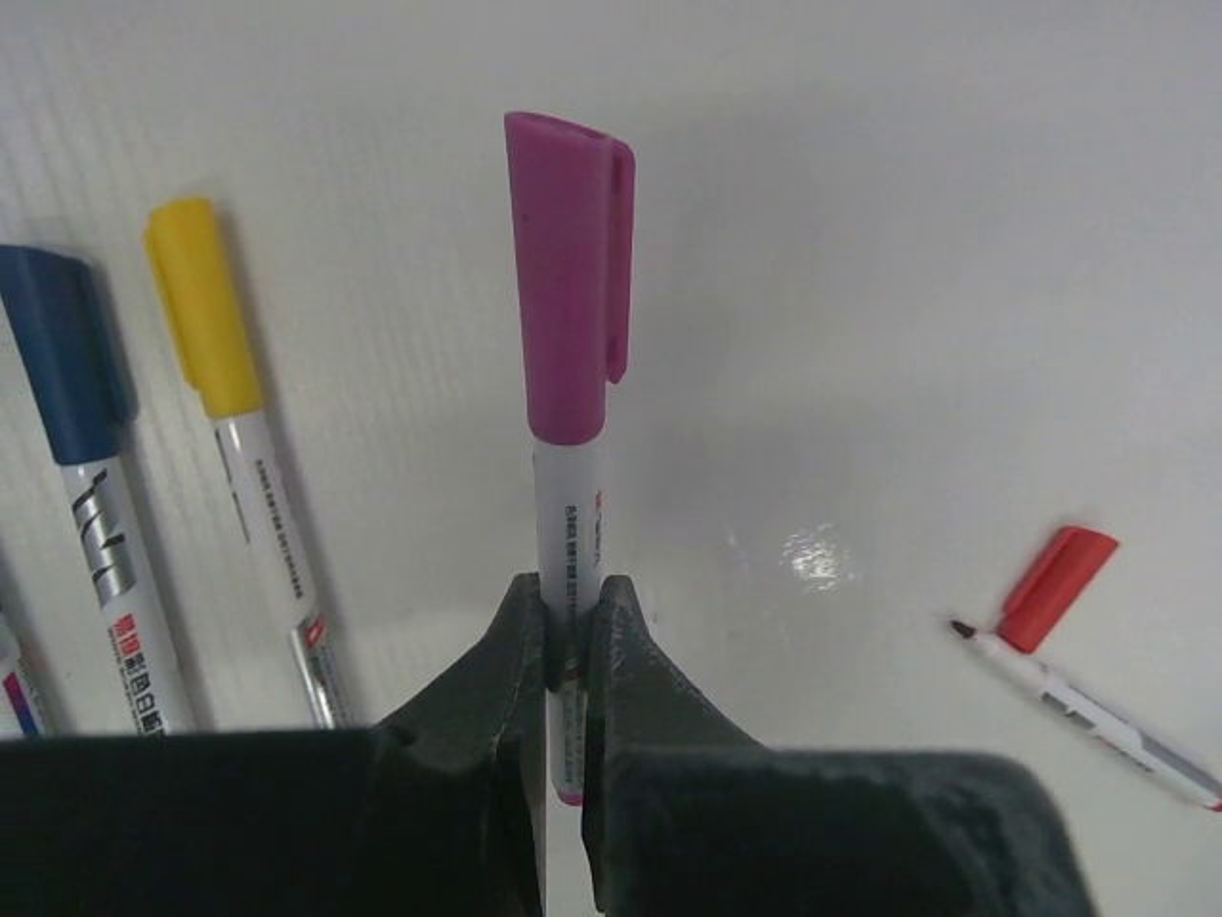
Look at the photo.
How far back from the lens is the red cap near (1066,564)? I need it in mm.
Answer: Approximately 213 mm.
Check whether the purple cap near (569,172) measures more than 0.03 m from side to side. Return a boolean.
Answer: false
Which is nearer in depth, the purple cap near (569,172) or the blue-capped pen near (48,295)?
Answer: Should be the purple cap.
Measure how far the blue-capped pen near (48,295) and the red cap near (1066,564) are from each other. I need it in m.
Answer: My estimate is 0.254 m.
